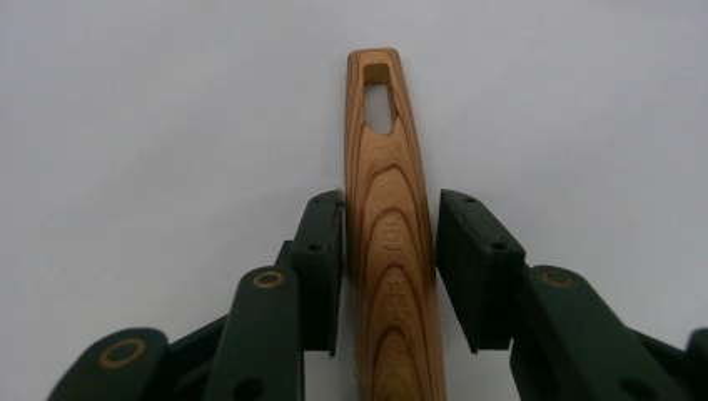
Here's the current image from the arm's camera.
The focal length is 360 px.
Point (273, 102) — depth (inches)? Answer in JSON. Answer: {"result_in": 4.6}
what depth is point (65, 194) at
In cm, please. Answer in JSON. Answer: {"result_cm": 11.5}
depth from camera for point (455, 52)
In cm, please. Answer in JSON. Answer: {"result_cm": 11.8}
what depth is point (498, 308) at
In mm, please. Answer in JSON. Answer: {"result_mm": 73}
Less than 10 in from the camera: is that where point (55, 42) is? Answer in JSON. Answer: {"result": true}
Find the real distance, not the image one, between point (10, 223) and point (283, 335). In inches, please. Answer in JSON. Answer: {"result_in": 4.6}
